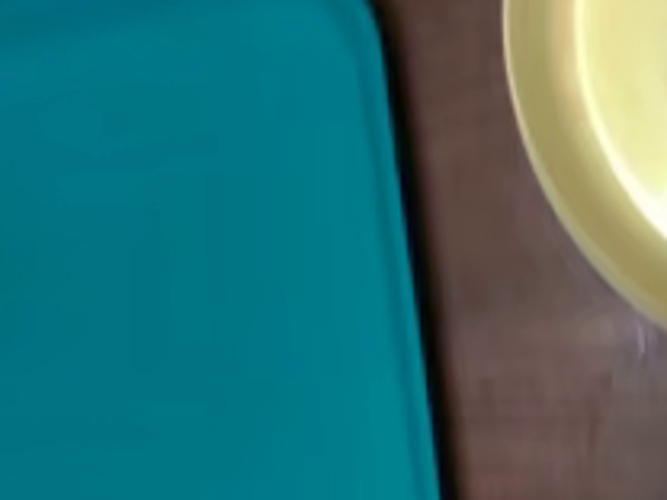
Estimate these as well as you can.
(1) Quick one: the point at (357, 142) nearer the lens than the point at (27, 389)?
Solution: Yes.
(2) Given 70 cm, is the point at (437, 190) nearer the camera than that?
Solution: Yes.
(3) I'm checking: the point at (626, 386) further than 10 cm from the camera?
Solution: Yes.
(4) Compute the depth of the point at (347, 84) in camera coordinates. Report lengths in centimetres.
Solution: 32 cm.
